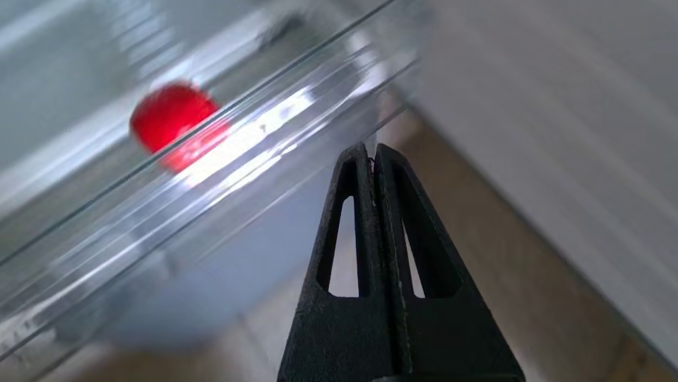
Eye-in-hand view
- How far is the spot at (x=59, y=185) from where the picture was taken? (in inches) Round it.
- approx. 20in
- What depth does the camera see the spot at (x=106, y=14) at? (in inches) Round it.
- approx. 21in
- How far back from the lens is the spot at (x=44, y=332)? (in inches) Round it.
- approx. 14in
